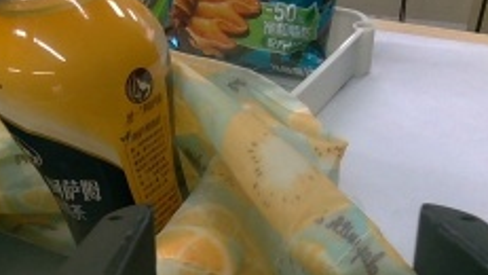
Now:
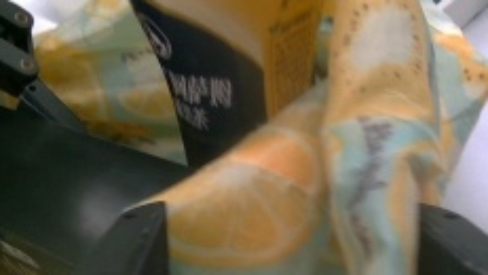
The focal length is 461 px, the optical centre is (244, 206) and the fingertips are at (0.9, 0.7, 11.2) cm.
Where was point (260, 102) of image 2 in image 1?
[127, 194]
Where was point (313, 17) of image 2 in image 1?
[162, 124]
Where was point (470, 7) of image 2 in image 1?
[334, 81]
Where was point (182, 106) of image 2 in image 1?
[62, 202]
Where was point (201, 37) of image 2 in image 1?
[63, 149]
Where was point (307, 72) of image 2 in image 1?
[168, 165]
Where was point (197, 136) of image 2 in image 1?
[78, 225]
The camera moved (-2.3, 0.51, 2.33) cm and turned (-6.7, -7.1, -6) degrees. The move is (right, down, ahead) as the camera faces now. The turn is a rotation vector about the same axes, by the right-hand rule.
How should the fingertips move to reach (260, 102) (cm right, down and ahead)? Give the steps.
Same point in image 1: (127, 194)
Lens distortion: small
Without the rotation = (127, 194) rotated by (6.7, 7.1, 6) degrees = (190, 131)
Parallax in x = 190 − 260 = -70 px
Pixels from centre = 190 − 244 = -54 px
Depth = (focal length × move right − pixels from centre × move ahead) ÷ parallax = (461 × (-2.3) − (-54) × 2.33) ÷ (-70) = (-1060.3 − (-125.82)) ÷ (-70) = -934.48 ÷ (-70) = 13.3 cm
Right of the camera = (x − centre x) × depth ÷ focal length = (260 − 244) × 13.3 ÷ 461 = 0.5 cm
Down from the camera = (y − centre y) × depth ÷ focal length = (102 − 206) × 13.3 ÷ 461 = -3.0 cm
From the fingertips = (right, down, depth) − fingertips = (0.5, -3.0, 13.3) − (0.9, 0.7, 11.2) = (-0.4, -3.7, 2.1) cm
Between the fingers? no
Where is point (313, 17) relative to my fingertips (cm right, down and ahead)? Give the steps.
Same point in image 1: (162, 124)
Lens distortion: small
Without the rotation = (162, 124) rotated by (6.7, 7.1, 6) degrees = (230, 63)
Parallax in x = 230 − 313 = -83 px
Pixels from centre = 230 − 244 = -14 px
Depth = (focal length × move right − pixels from centre × move ahead) ÷ parallax = (461 × (-2.3) − (-14) × 2.33) ÷ (-83) = (-1060.3 − (-32.62)) ÷ (-83) = -1027.68 ÷ (-83) = 12.4 cm
Right of the camera = (x − centre x) × depth ÷ focal length = (313 − 244) × 12.4 ÷ 461 = 1.9 cm
Down from the camera = (y − centre y) × depth ÷ focal length = (17 − 206) × 12.4 ÷ 461 = -5.1 cm
From the fingertips = (right, down, depth) − fingertips = (1.9, -5.1, 12.4) − (0.9, 0.7, 11.2) = (1.0, -5.8, 1.2) cm
Between the fingers? no
